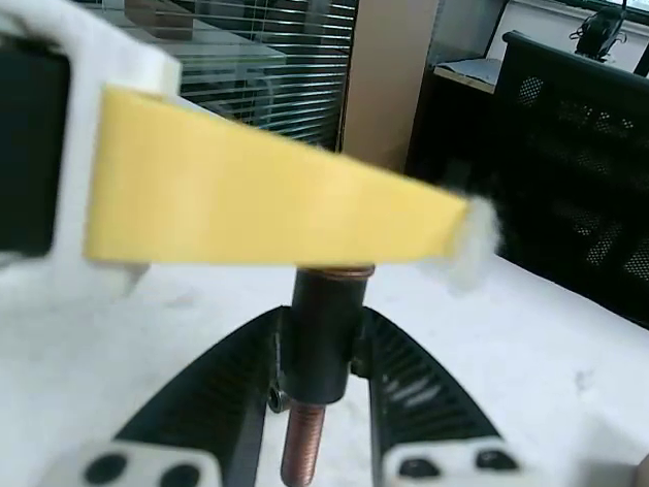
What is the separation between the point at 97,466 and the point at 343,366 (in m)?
0.07

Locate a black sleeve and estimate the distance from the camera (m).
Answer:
(320, 349), 0.125 m

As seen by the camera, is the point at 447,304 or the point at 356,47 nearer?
the point at 447,304

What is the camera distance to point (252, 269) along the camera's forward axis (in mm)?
350

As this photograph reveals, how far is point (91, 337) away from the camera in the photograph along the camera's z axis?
264mm

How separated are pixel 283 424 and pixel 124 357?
9.5cm

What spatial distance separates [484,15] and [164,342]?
1.73 meters

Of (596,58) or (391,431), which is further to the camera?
(596,58)

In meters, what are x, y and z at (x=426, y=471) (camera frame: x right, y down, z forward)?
(0.016, 0.037, 0.075)

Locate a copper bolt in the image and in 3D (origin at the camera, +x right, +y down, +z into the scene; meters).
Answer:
(302, 451), at (-0.006, 0.061, 0.137)

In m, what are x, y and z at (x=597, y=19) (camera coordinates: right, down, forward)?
(0.560, -0.460, 0.944)

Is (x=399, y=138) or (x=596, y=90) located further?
(x=399, y=138)

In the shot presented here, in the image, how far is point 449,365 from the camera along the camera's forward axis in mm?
310

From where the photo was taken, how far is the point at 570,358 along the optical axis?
0.35m

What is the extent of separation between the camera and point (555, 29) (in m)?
1.59

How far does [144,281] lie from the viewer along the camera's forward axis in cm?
31.3

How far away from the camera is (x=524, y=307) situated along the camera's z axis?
390 mm

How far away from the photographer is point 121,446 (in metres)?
0.08

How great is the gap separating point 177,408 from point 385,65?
1.21 metres
